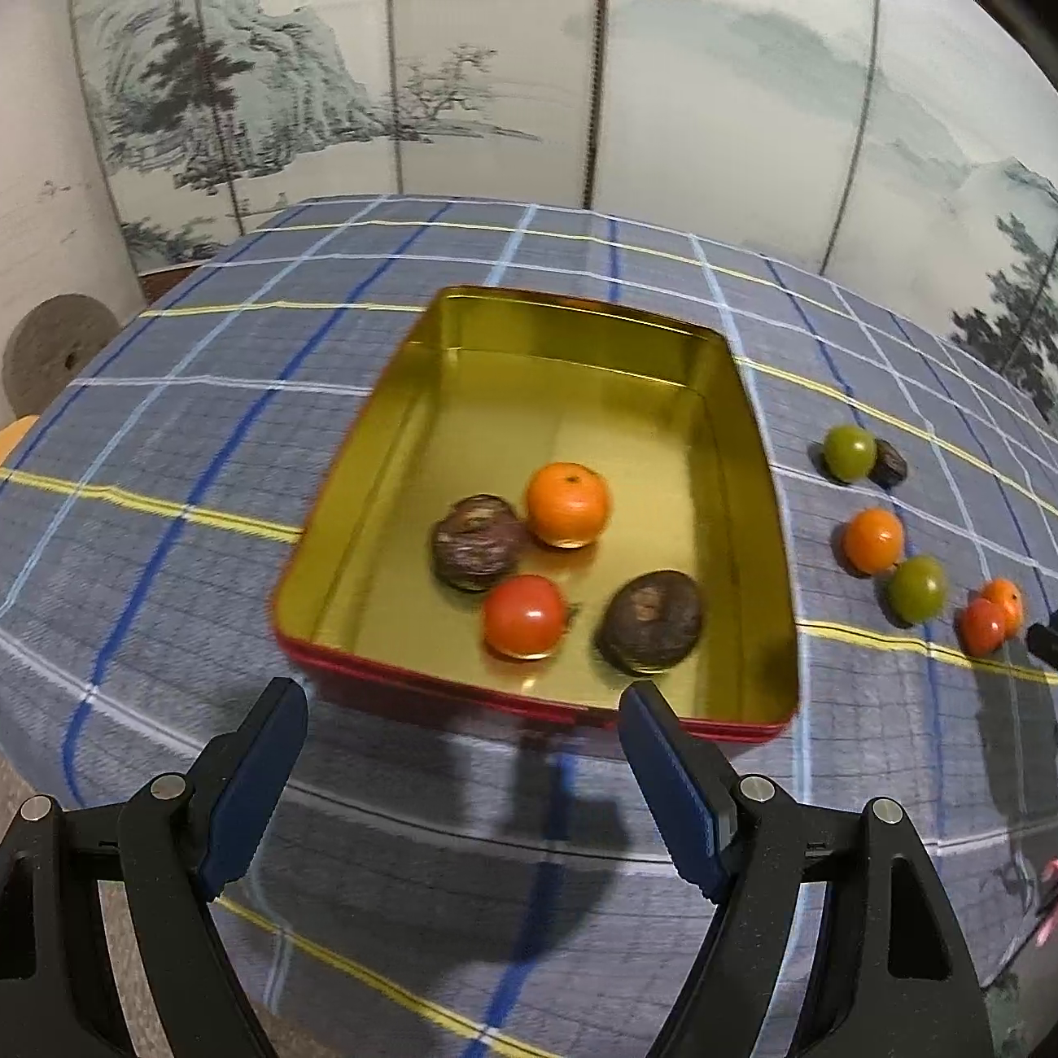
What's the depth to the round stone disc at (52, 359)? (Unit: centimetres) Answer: I'd say 102.9 centimetres.
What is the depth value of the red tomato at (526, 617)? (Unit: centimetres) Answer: It's roughly 17.3 centimetres from the lens.
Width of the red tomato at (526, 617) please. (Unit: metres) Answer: 0.031 metres or so.
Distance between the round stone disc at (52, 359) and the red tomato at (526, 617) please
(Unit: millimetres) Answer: Looks like 1606 millimetres.
